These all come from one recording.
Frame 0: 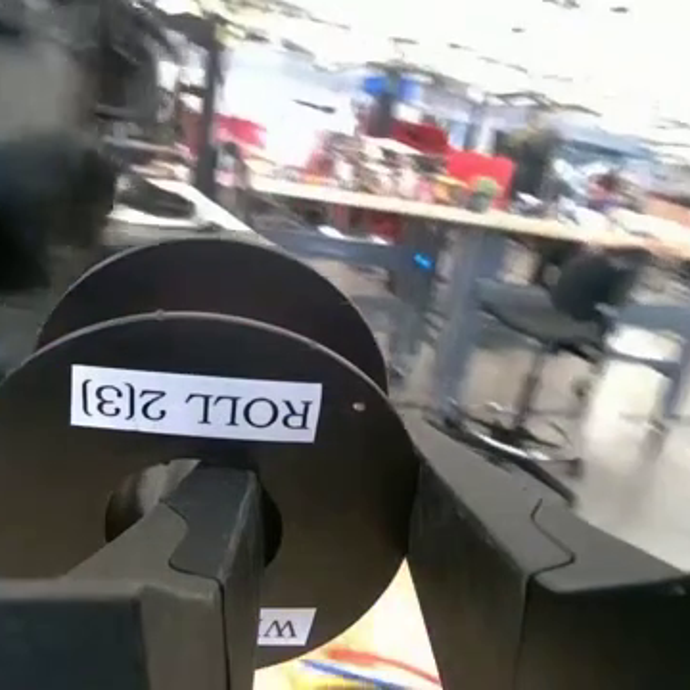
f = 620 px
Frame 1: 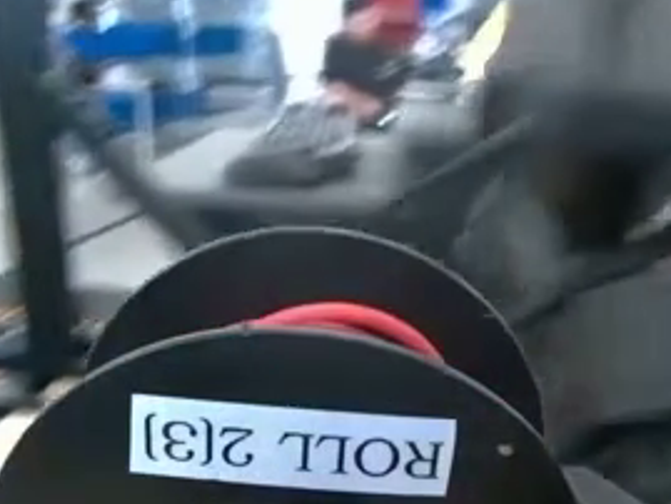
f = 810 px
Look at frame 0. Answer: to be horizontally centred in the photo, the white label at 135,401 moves right.
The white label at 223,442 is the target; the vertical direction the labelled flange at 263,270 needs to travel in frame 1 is down.
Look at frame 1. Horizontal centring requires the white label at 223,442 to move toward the right.
